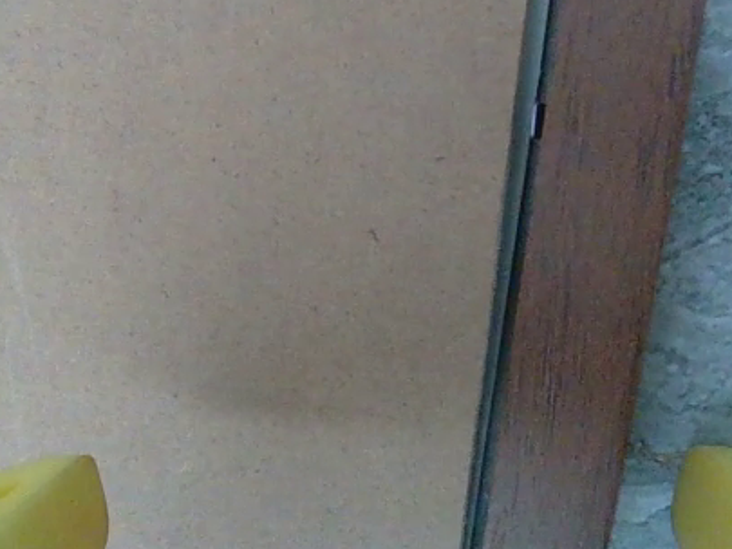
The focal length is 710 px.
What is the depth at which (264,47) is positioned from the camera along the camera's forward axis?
0.300 feet

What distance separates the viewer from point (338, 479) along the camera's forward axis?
0.330 ft

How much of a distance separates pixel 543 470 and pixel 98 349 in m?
0.071

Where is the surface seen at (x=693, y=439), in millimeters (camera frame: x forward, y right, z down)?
(94, 43, 22)

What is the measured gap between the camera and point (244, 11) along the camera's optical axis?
9.2 cm

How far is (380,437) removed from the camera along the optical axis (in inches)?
3.79

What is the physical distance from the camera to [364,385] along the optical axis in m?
0.096

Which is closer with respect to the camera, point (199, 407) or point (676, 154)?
point (676, 154)

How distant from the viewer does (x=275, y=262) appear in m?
0.097

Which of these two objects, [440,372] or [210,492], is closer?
[440,372]

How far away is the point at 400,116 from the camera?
8.5 centimetres

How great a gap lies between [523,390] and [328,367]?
0.026 m

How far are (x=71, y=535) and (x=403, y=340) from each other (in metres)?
0.047

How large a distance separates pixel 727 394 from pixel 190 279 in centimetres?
7.5

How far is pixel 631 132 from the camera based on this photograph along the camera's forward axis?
8.2 centimetres

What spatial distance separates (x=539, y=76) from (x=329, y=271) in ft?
0.120

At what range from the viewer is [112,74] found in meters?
0.104

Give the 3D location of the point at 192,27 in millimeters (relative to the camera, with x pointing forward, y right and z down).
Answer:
(96, -24, -34)

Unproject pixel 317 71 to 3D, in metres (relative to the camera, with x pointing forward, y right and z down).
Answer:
(0.089, -0.006, -0.026)

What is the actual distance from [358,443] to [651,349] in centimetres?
4.1
